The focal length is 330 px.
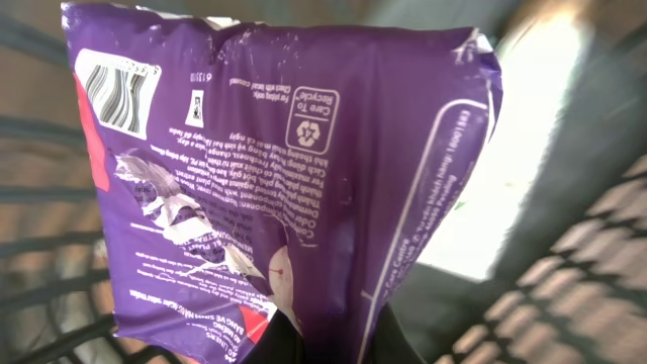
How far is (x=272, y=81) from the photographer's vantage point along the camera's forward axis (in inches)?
3.02

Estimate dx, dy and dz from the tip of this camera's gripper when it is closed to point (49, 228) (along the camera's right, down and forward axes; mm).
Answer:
(-148, -10, 80)

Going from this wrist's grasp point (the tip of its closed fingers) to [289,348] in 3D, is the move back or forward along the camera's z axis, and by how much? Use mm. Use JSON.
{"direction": "back", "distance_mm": 35}

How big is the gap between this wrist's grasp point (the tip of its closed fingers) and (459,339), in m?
0.22

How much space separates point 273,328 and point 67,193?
163 millimetres

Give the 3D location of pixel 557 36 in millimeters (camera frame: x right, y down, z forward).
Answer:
(150, -95, 210)

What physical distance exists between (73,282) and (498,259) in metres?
0.30

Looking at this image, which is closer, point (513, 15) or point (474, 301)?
point (513, 15)

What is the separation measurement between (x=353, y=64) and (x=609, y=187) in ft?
0.86

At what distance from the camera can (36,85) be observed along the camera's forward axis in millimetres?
128

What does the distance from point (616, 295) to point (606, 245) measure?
42 mm

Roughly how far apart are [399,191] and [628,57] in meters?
0.27

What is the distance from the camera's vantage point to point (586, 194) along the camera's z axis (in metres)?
0.24

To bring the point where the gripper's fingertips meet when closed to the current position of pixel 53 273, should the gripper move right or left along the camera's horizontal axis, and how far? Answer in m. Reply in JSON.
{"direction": "left", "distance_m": 0.158}

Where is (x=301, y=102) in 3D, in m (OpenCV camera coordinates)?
(-0.005, -0.018, 0.074)

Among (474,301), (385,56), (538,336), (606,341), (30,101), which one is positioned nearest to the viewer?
(385,56)

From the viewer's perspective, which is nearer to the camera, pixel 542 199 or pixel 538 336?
pixel 538 336

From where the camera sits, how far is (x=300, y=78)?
7.4 centimetres

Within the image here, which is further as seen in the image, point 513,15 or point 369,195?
point 513,15

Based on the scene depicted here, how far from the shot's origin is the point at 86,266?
207mm

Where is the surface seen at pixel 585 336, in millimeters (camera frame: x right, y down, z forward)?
(138, 81, 172)

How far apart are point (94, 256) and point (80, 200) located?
0.165 ft

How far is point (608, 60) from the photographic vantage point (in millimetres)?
238

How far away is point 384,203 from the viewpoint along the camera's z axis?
7.4cm

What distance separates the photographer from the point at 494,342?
0.23 meters

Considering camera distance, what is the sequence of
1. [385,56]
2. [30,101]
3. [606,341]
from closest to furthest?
[385,56] → [30,101] → [606,341]

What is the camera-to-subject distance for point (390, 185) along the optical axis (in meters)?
0.07
